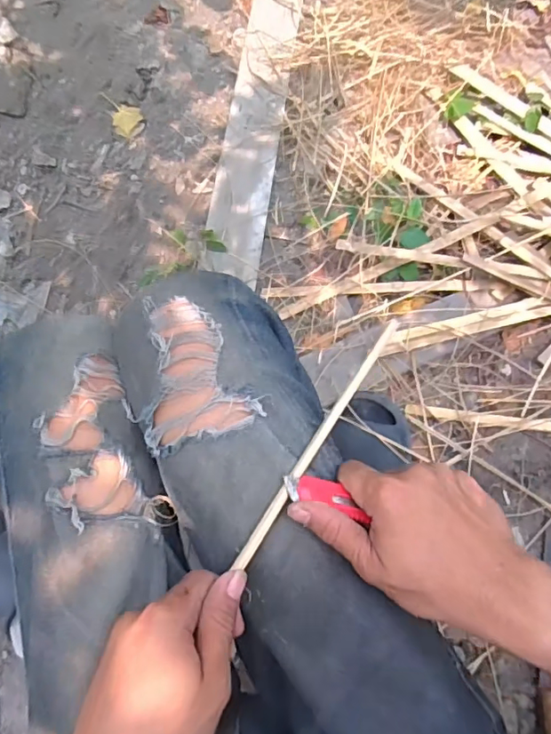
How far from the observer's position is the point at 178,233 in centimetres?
97.8

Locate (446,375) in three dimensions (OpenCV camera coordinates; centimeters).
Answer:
(28.4, 1.4, 87.4)

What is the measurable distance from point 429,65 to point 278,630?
107.5 cm

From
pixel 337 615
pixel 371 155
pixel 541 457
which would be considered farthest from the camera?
pixel 371 155

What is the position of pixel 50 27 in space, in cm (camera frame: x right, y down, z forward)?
(-44.5, -66.9, 104.0)

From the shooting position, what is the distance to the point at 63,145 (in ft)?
3.374

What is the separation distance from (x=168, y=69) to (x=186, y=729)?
1134 mm

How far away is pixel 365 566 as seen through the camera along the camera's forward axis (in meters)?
0.330

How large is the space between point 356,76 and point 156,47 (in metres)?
0.409

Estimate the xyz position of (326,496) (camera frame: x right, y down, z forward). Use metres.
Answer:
(0.035, 0.087, 0.356)

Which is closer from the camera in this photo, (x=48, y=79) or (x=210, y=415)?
(x=210, y=415)

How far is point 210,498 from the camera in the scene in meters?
0.365

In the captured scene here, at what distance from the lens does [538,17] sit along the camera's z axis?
1143 mm

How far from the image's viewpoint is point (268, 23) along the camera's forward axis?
111.3 cm

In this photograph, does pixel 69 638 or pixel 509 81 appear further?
pixel 509 81

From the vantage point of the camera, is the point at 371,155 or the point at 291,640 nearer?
the point at 291,640

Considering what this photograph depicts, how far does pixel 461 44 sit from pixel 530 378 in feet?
2.337

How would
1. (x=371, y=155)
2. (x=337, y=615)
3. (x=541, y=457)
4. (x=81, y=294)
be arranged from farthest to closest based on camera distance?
(x=371, y=155) → (x=81, y=294) → (x=541, y=457) → (x=337, y=615)

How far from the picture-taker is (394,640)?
34.9 cm

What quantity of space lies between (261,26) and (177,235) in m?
0.517

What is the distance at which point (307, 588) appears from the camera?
35.2 centimetres

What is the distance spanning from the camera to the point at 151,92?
1051 millimetres
